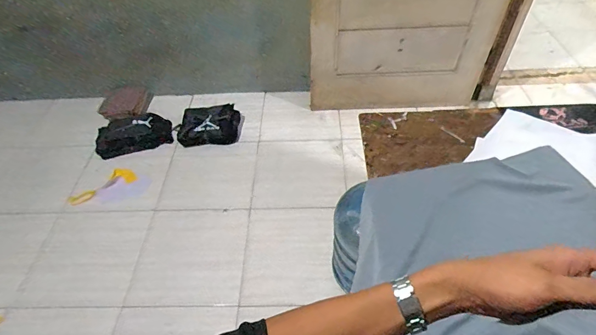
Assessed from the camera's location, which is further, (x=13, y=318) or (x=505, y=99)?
(x=505, y=99)

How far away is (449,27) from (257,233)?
110.7cm

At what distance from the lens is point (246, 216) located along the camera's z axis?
141.1 centimetres

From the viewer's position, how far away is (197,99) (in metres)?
1.758

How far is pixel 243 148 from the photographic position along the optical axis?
1597 mm

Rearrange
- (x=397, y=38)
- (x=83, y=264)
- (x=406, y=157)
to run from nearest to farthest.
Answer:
(x=406, y=157) → (x=83, y=264) → (x=397, y=38)

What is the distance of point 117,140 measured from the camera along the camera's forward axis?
1.667 metres

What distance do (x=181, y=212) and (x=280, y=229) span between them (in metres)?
0.389

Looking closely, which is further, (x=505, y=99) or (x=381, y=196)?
(x=505, y=99)

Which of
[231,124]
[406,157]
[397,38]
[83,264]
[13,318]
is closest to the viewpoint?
[406,157]

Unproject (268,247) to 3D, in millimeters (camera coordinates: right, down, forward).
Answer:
(-108, 289, 1313)

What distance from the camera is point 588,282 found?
0.288 meters

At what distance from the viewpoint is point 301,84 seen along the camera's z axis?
75.25 inches

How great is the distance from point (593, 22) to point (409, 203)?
6.840 ft

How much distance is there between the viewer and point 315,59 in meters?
1.519

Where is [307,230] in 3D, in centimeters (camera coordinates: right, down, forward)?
(3.6, 23.8, 135.9)

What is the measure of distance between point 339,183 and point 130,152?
3.237ft

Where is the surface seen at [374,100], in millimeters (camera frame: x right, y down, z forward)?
(358, -314, 1706)

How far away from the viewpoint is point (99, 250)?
1340mm

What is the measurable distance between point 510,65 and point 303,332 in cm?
226.5

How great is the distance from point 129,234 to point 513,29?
1.715 metres

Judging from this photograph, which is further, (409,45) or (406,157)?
(409,45)

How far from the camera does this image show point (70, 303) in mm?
1223
